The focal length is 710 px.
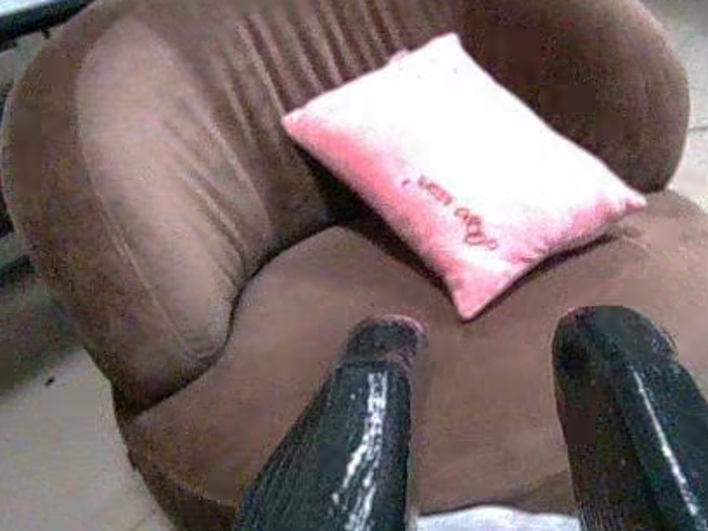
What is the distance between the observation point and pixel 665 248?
2.676ft

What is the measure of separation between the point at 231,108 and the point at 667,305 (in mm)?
571

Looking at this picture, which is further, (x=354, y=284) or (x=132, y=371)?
(x=354, y=284)

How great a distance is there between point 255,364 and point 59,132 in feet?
0.983

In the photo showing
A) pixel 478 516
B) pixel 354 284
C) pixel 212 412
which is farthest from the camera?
pixel 354 284

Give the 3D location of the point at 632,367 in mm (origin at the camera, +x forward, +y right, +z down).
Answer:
(76, 31, 11)

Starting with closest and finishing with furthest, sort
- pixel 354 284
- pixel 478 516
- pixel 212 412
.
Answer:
pixel 478 516, pixel 212 412, pixel 354 284

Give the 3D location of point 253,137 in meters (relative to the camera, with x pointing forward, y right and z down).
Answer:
(0.920, -0.126, -0.162)

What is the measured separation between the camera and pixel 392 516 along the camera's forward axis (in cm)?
6.3

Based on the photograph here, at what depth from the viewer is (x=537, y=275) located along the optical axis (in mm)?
783

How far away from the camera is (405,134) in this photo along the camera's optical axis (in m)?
0.837

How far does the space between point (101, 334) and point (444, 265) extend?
1.118 ft

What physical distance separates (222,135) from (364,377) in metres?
0.847

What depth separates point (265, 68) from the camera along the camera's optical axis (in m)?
0.932

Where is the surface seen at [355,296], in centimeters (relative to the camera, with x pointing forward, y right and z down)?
(82.3, 0.2, 3.6)

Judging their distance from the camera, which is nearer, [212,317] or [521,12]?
[212,317]

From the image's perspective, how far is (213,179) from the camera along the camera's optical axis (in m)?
0.869

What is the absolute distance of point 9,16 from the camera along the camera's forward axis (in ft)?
2.901

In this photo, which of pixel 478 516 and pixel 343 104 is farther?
pixel 343 104

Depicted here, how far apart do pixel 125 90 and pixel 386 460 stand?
812mm

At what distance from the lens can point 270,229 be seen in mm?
957

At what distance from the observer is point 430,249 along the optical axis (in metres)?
0.756

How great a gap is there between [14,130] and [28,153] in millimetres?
42
